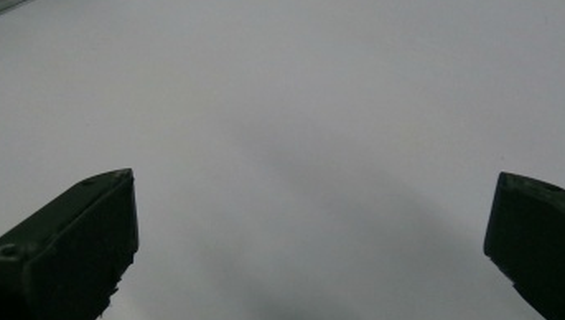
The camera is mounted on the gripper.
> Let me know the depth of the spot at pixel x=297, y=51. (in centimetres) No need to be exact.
24 centimetres
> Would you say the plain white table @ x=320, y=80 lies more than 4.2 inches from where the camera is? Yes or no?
yes
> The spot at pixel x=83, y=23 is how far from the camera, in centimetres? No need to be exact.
27 centimetres
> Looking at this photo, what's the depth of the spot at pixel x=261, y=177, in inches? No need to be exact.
7 inches
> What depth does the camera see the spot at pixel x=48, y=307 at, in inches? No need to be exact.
2 inches
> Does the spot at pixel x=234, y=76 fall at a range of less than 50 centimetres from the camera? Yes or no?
yes
